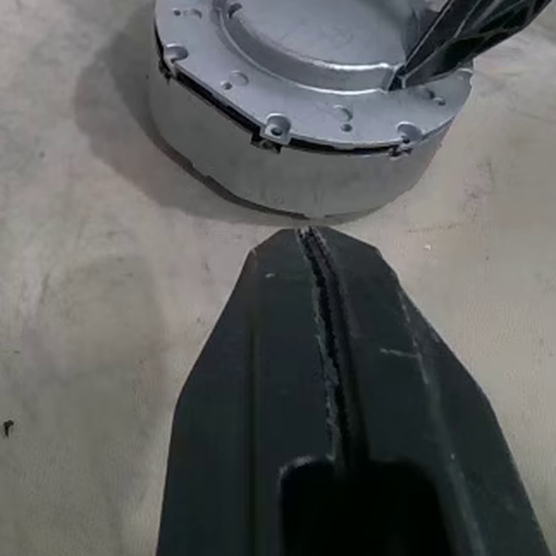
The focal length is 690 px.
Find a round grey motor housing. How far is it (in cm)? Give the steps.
Pixel: (283, 45)
Opposite edges: (157, 35), (445, 130)
Apparent span = √((445 - 157)² + (130 - 35)²) = 303 px
True span ≈ 8.0 cm
Depth = focal length × true span / apparent span = 690 × 8.0 / 303 = 18.2 cm
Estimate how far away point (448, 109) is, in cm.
18.2
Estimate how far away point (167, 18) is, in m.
0.19
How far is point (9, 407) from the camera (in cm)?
14.8
